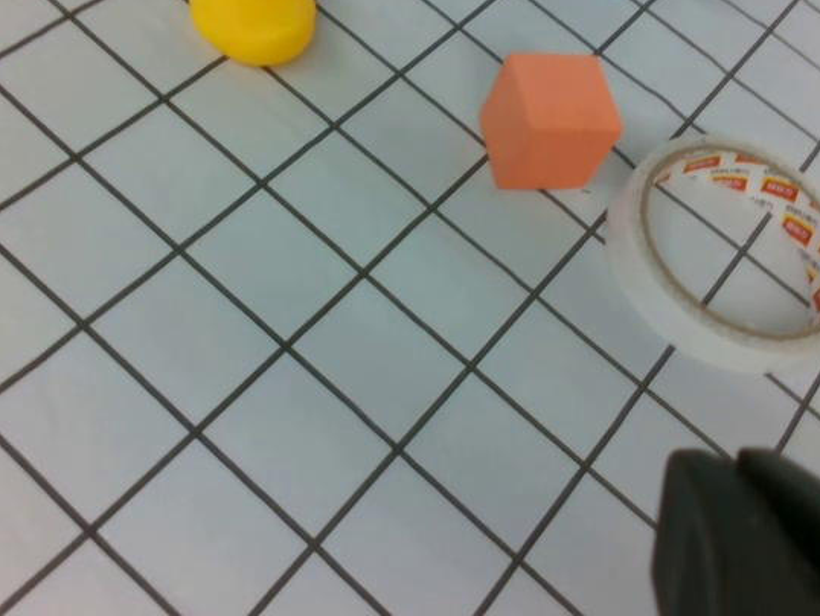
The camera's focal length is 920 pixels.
### Determine whether the orange cube is narrower than 9.6 centimetres.
yes

### what is distance of the orange cube to the camera
Measure in centimetres.
around 32 centimetres

